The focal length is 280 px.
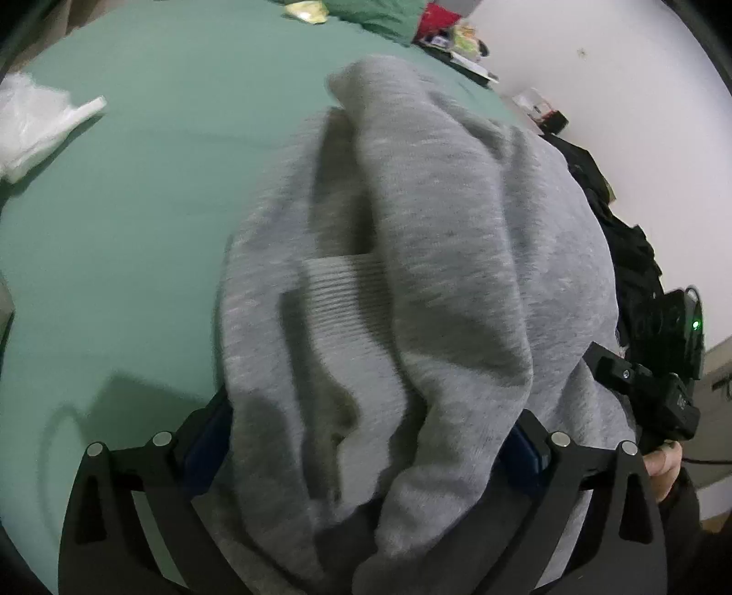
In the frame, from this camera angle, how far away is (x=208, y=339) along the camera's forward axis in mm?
89

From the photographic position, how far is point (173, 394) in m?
0.08

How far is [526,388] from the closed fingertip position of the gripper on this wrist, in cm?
8.0

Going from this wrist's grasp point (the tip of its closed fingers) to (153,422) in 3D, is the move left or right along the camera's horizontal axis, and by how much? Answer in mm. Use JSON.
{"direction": "left", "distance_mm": 71}

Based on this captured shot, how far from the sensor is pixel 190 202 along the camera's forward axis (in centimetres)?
10.0

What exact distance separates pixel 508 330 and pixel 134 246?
133mm

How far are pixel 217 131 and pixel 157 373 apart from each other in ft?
0.42

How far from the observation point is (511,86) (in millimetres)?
1377

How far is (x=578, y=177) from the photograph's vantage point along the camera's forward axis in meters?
0.42

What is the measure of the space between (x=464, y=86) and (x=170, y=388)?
0.93 metres

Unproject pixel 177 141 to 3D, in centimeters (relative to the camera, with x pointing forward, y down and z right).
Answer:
(10.8, -8.4, -9.8)

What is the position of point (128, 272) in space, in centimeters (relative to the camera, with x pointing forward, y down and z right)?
(7.9, -1.1, -8.9)

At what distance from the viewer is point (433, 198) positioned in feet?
0.24

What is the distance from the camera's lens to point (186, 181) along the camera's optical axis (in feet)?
0.34

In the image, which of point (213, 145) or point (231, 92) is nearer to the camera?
point (213, 145)

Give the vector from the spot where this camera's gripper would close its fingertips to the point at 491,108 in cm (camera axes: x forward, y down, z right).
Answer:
(48.5, -58.9, 37.4)

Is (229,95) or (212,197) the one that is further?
(229,95)

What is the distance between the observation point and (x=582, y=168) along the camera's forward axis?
1.466 feet

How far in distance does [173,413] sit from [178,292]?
0.142 ft

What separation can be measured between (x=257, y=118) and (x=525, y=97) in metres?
2.22

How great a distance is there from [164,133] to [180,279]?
0.314 ft

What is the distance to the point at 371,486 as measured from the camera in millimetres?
80

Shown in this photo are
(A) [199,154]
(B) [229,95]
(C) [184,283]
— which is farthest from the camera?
(B) [229,95]

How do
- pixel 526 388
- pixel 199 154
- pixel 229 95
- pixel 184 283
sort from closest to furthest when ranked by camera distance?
1. pixel 526 388
2. pixel 184 283
3. pixel 199 154
4. pixel 229 95

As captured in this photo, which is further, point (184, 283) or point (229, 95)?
point (229, 95)

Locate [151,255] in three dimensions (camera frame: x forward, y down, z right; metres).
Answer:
(0.086, -0.017, -0.082)

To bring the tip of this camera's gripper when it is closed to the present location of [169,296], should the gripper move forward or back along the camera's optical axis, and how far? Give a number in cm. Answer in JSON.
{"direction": "back", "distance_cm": 4.5}
